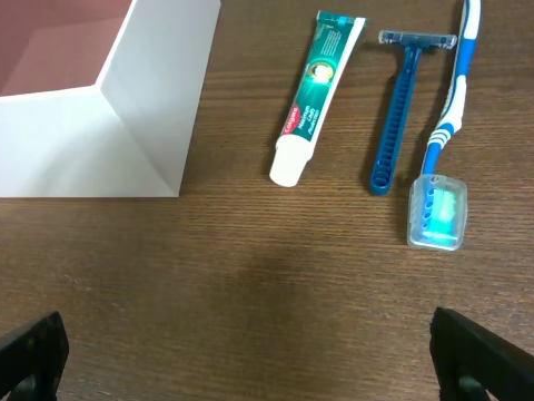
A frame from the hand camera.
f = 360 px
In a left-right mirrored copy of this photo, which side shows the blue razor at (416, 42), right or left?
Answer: left
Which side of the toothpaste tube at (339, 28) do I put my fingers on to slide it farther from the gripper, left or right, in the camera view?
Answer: left
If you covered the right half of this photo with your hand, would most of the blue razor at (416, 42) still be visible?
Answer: no
